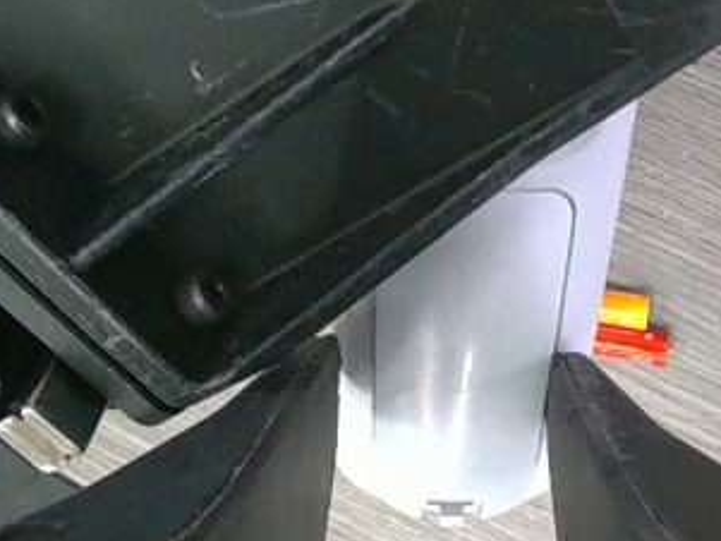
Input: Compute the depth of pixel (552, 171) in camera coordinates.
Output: approximately 124 millimeters
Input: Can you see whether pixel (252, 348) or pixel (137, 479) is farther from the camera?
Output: pixel (252, 348)
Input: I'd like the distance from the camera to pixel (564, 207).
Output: approximately 127 millimeters
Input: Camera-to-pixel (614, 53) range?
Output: approximately 103 millimeters
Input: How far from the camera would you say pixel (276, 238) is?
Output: approximately 117 millimeters
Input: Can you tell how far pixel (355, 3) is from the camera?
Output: approximately 102 millimeters
